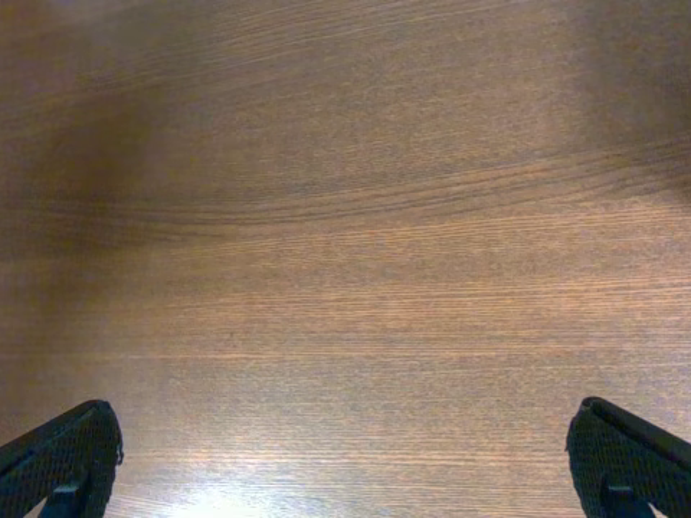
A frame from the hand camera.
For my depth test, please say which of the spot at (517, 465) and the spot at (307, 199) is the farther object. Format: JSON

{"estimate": "spot at (307, 199)"}

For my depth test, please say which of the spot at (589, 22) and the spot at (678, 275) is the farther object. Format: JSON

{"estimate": "spot at (589, 22)"}

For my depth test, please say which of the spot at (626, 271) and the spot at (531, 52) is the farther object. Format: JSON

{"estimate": "spot at (531, 52)"}

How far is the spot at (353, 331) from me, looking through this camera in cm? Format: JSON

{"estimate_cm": 34.3}

